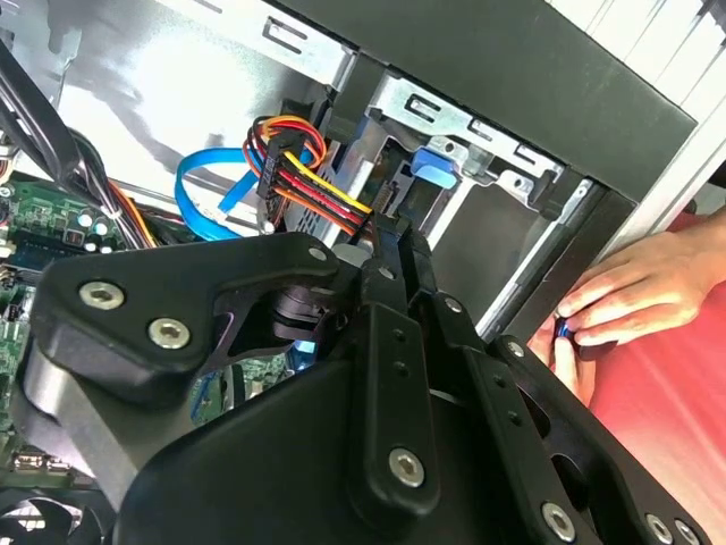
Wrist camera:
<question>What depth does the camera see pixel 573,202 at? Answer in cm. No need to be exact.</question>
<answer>It's roughly 18 centimetres from the lens.</answer>
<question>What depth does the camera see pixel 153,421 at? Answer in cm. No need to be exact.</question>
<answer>It's roughly 7 centimetres from the lens.</answer>
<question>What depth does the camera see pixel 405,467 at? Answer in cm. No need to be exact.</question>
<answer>It's roughly 7 centimetres from the lens.</answer>
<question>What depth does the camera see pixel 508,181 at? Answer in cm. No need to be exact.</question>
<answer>It's roughly 18 centimetres from the lens.</answer>
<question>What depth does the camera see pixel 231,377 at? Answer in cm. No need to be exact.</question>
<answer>It's roughly 34 centimetres from the lens.</answer>
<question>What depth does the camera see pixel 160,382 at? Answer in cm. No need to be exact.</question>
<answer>It's roughly 7 centimetres from the lens.</answer>
